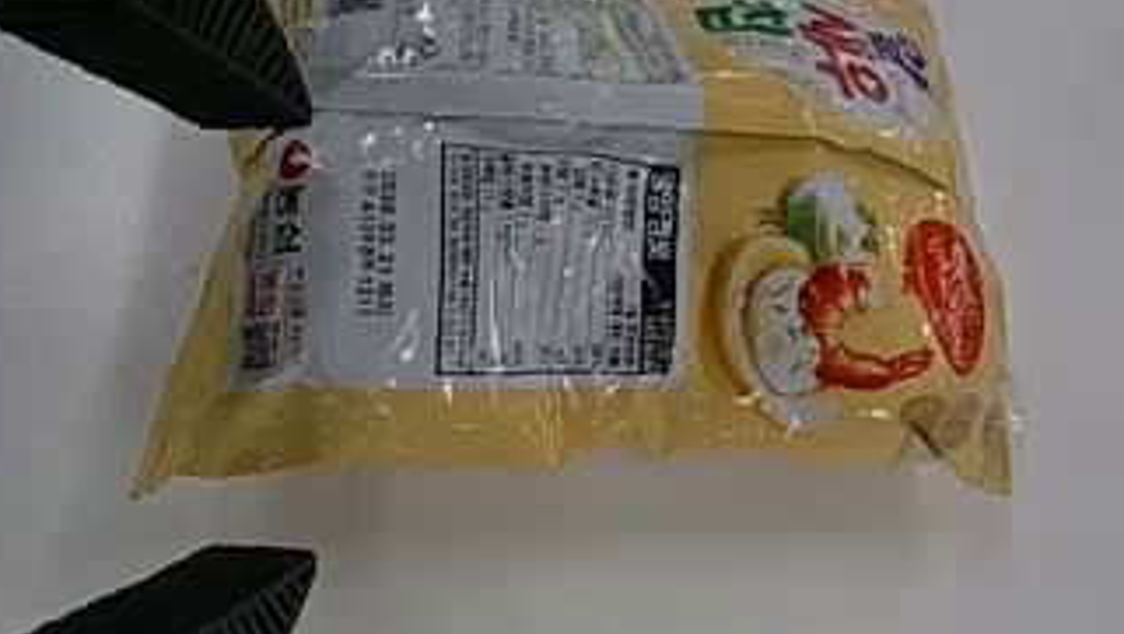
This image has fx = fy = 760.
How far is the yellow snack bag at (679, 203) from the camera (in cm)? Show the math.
Actual span ≈ 20.6 cm
Edge pixels: (240, 202), (969, 205)
Span in the image = √((969 − 240)² + (205 − 202)²) = 729 px
Distance from the camera = focal length × actual span / span in the image = 760 × 20.6 / 729 = 21.5 cm
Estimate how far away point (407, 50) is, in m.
0.19
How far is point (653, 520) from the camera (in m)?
0.23
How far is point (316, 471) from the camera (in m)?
0.20
